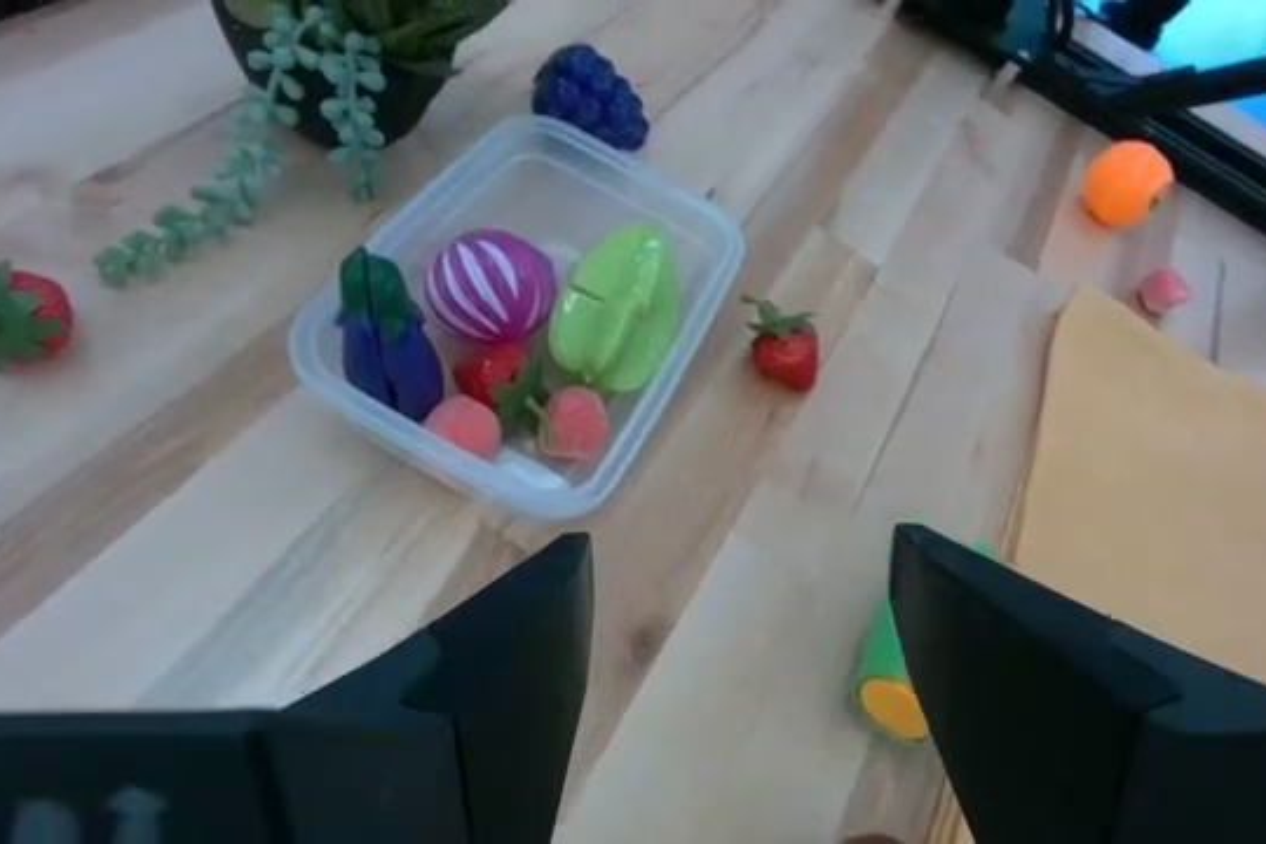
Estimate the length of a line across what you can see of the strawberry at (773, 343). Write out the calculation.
Actual span ~ 3.0 cm
Opposite edges: (750, 347), (815, 337)
Span in pixels = sqrt((815 - 750)**2 + (347 - 337)**2) = 66 px
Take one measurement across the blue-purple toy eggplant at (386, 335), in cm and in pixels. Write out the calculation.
Actual span ~ 2.8 cm
Opposite edges: (344, 352), (422, 322)
Span in pixels = sqrt((422 - 344)**2 + (352 - 322)**2) = 84 px
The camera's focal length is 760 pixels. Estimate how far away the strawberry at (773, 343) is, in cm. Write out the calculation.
Depth = focal length * actual span / span in pixels = 760 * 3.0 / 66 = 34.5 cm
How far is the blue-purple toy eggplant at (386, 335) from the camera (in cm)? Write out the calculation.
Depth = focal length * actual span / span in pixels = 760 * 2.8 / 84 = 25.3 cm
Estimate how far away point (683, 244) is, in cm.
35.1
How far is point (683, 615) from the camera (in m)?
0.296
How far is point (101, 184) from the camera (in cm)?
31.7
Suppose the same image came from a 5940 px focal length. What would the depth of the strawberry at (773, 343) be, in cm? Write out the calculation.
Depth = focal length * actual span / span in pixels = 5940 * 3.0 / 66 = 270.0 cm
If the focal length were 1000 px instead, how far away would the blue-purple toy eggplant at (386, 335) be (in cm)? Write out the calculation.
Depth = focal length * actual span / span in pixels = 1000 * 2.8 / 84 = 33.3 cm
